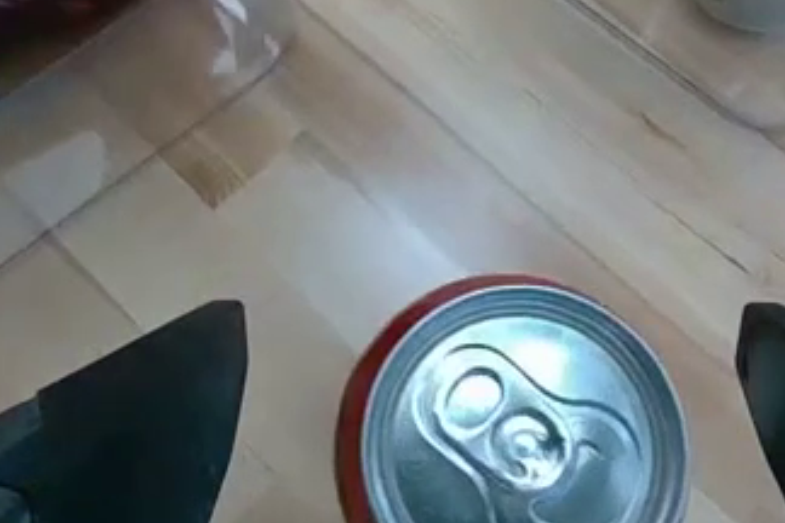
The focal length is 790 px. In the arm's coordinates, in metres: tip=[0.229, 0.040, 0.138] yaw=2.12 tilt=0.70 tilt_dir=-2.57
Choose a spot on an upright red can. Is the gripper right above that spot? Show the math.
Upright red can: at (517, 429)
Where the gripper would land: (483, 363)
Offset right in the picture ≈ 0.006 m
Offset up in the picture ≈ -0.012 m
Picture right, in the arm's axes = (cos(yaw), sin(yaw)) = (cos(2.12), sin(2.12)) = (-0.522, 0.853)
Picture up, in the arm's axes = (-sin(yaw), cos(yaw)) = (-0.853, -0.522)
Move = offset right × picture right + offset up × picture up = 0.006 × (-0.522, 0.853) + (-0.012) × (-0.853, -0.522) = (0.007, 0.011) m
New position = tip + move = (0.229, 0.040) + (0.007, 0.011) = (0.236, 0.051) m
Length of the move = √(0.007² + 0.011²) = 0.013 m
Lined up (within 0.02 m)? 0.013 < 0.02, so yes
